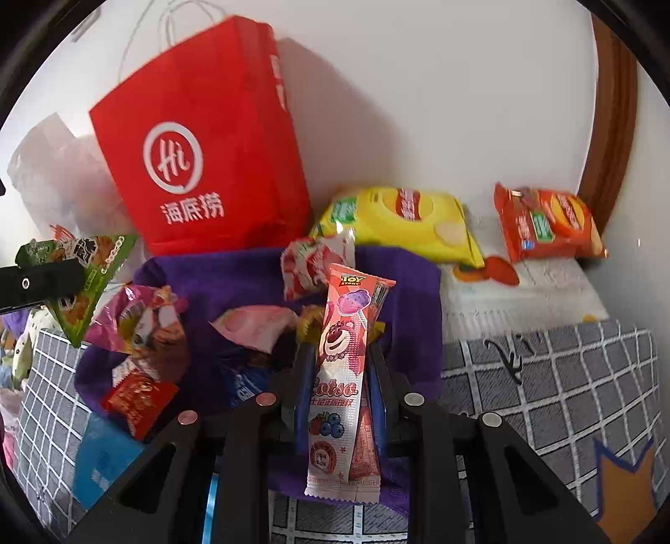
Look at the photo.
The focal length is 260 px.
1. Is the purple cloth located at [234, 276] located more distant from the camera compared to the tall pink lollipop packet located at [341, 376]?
Yes.
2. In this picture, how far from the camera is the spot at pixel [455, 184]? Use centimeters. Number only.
31.9
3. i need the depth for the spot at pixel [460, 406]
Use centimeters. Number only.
15.4
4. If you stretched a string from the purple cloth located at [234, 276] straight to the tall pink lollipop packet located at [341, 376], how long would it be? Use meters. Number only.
0.214
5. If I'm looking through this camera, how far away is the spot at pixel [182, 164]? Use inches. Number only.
8.2
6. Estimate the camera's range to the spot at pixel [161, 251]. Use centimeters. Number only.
29.6
